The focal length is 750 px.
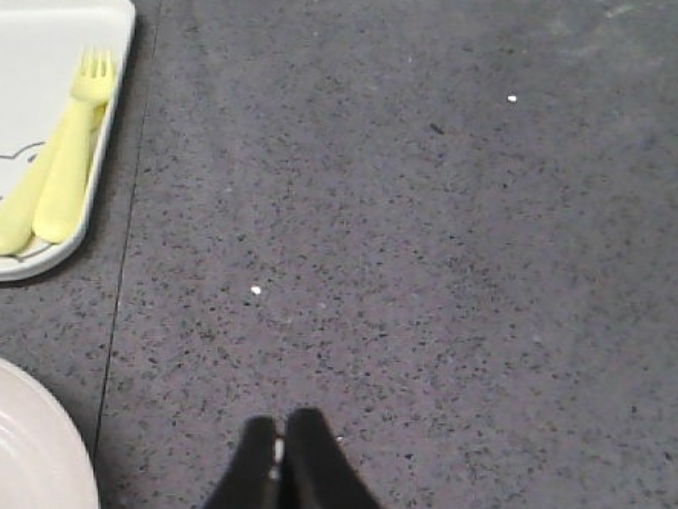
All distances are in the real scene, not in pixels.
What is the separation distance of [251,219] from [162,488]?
0.152 m

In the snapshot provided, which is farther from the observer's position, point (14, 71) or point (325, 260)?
point (14, 71)

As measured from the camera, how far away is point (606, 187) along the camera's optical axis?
408mm

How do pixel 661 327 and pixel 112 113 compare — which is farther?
pixel 112 113

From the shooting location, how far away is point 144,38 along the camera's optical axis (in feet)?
1.683

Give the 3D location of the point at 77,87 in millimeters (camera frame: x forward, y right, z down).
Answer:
(445, -157, -100)

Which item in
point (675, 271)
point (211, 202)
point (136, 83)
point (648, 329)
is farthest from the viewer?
point (136, 83)

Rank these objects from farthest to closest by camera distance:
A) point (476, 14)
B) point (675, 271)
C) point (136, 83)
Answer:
point (476, 14) → point (136, 83) → point (675, 271)

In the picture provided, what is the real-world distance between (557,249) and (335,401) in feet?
0.457

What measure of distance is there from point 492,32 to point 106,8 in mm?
267

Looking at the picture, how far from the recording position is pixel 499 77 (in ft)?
1.584

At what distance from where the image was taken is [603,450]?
0.297 metres

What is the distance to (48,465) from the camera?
27.0 centimetres

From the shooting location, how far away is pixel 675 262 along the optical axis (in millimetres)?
370

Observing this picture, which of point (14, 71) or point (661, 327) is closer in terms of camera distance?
point (661, 327)

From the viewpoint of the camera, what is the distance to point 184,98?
463 mm

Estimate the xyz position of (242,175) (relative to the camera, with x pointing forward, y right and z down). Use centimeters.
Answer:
(41.1, -5.3, -4.4)

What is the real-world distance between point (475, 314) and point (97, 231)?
19.1 cm

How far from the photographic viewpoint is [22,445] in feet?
0.915

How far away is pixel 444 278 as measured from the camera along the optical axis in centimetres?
35.9

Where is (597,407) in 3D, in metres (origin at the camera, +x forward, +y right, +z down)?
(0.311, 0.103, 0.061)

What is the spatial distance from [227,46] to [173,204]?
0.161 m

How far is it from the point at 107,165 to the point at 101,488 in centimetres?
19.7
